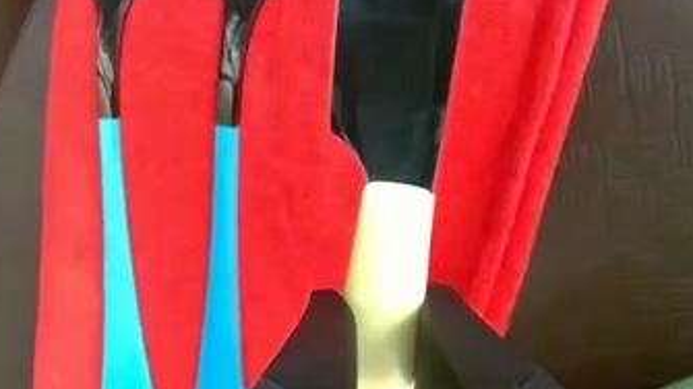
Along the optical axis, pixel 307,251 is offset behind pixel 350,77 by 6.1 centimeters.
The camera depth at the fork at 228,73 is 15.1 centimeters.
Pixel 278,34 appears at a camera distance of 14.7 centimeters.
Between the fork at 228,73 and pixel 98,110, the distance is 3.6 centimeters.
The distance from the camera to pixel 360,25 is 9.5 centimeters.
